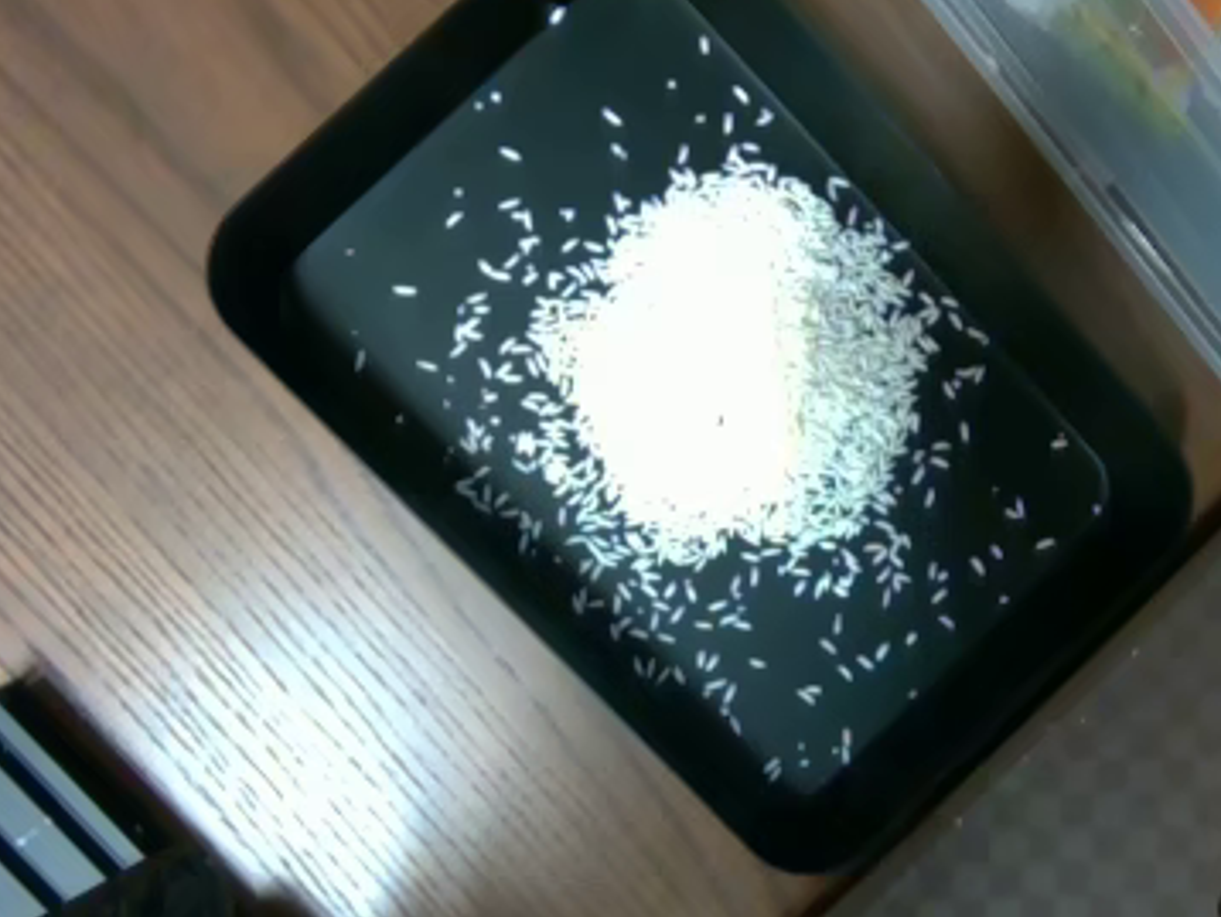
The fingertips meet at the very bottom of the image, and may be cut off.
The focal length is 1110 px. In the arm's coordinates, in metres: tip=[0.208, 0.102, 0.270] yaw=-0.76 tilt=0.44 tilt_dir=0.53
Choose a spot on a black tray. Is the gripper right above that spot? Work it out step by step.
Black tray: pixel (506, 80)
Where the gripper would land: (617, 577)
Error right in the picture ≈ -0.038 m
Error up in the picture ≈ 0.163 m
Picture right, in the arm's axes = (cos(yaw), sin(yaw)) = (cos(-0.76), sin(-0.76)) = (0.725, -0.689)
Picture up, in the arm's axes = (-sin(yaw), cos(yaw)) = (0.689, 0.725)
Move = error right × picture right + error up × picture up = -0.038 × (0.725, -0.689) + 0.163 × (0.689, 0.725) = (0.085, 0.144) m
Target = tip + move = (0.208, 0.102) + (0.085, 0.144) = (0.293, 0.246) m
Distance to move = √(0.085² + 0.144²) = 0.167 m
Lined up (within 0.02 m)? 0.167 ≥ 0.02, so no
